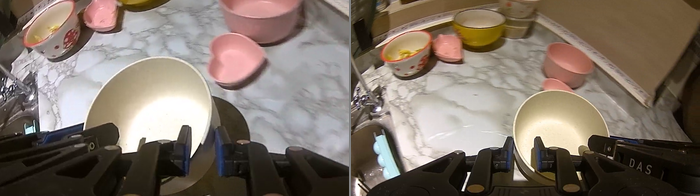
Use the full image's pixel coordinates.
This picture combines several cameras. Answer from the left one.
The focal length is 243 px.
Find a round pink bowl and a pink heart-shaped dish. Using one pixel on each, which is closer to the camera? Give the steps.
Round pink bowl: at (260, 6), depth ≈ 35.4 cm
Pink heart-shaped dish: at (236, 62), depth ≈ 30.6 cm
Depths: 30.6 < 35.4
Closer to the camera: pink heart-shaped dish
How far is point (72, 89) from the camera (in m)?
0.338
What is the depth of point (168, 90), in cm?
19.9
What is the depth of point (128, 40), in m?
0.381
